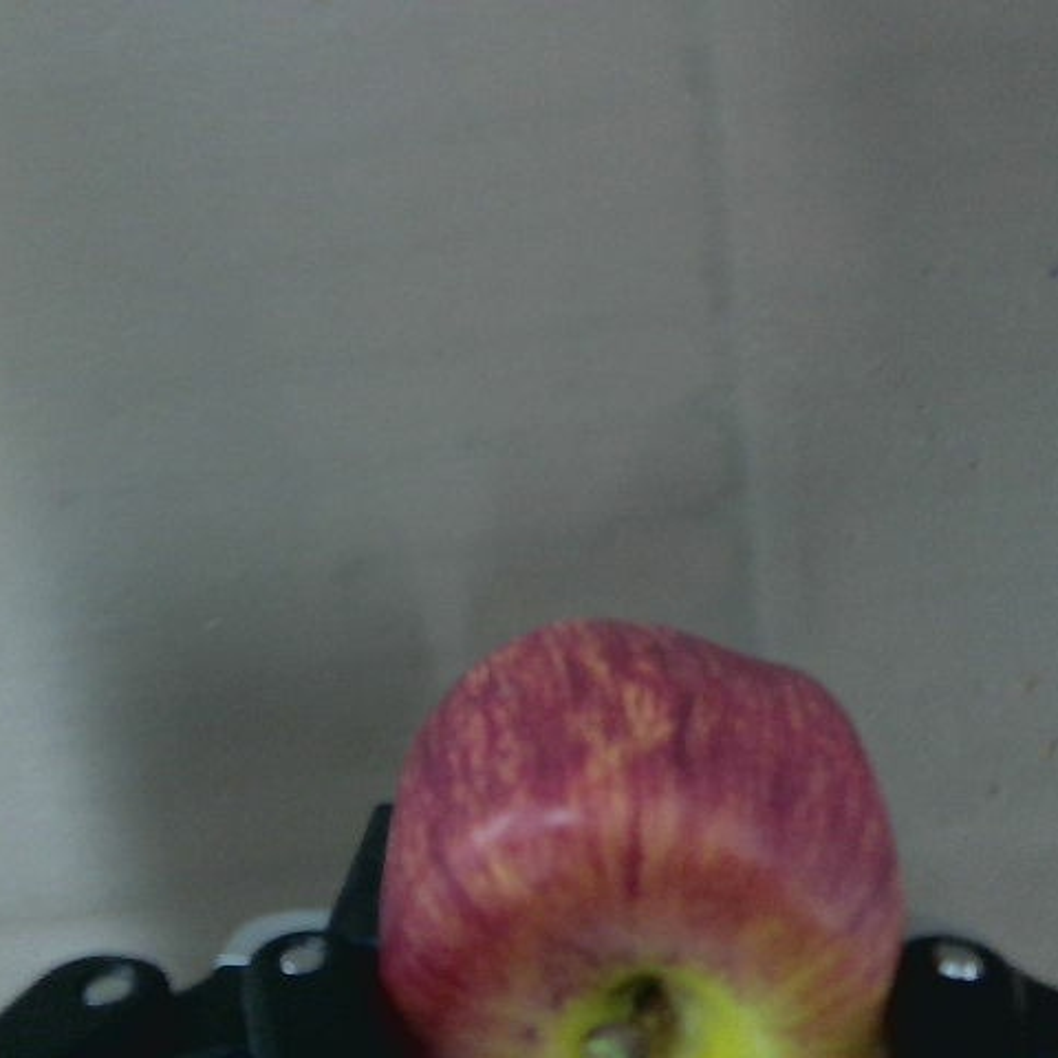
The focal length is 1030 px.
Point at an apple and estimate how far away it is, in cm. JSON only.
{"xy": [642, 865], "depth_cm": 10.0}
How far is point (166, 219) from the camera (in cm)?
21.2
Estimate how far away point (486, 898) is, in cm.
10.2
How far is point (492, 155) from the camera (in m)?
0.21
